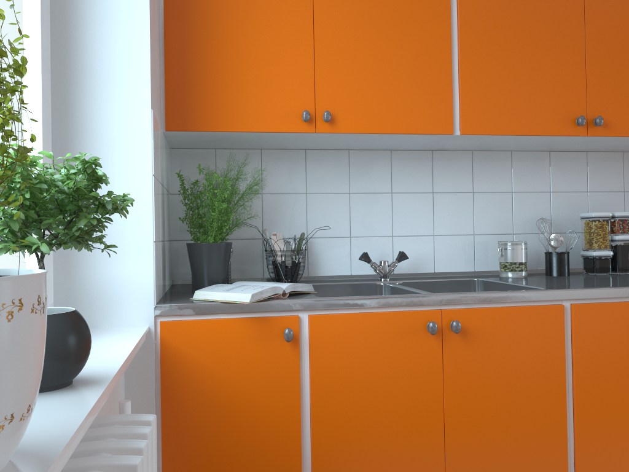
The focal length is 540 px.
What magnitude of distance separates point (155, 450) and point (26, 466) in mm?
427

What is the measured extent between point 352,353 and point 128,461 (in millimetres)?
916

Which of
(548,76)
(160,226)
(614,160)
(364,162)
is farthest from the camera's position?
(614,160)

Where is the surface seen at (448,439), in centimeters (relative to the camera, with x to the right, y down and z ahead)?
(46, 64, 166)

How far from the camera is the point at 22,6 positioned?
1.23m

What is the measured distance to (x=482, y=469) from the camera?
1673 millimetres

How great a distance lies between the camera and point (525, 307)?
1704mm

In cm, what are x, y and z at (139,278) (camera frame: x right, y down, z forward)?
(-44, 14, 152)

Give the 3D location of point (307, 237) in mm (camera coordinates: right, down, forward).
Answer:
(39, 32, 2280)

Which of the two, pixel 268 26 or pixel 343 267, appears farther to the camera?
pixel 343 267

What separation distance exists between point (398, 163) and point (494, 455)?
1.20 metres

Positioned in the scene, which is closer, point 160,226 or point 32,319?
point 32,319

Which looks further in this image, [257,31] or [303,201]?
[303,201]

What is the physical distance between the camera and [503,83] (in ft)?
6.70

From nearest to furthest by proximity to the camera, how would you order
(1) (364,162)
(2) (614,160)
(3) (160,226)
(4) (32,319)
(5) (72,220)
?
(4) (32,319) < (5) (72,220) < (3) (160,226) < (1) (364,162) < (2) (614,160)

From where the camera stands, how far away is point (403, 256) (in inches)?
87.0

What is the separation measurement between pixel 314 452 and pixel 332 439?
0.21ft

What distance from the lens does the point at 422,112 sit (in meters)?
1.99

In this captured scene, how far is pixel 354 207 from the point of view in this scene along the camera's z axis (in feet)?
7.58

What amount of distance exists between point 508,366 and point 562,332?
21 centimetres

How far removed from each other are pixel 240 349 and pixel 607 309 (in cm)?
118

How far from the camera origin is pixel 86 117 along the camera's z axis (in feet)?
4.94

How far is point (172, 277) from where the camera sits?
2.19 metres
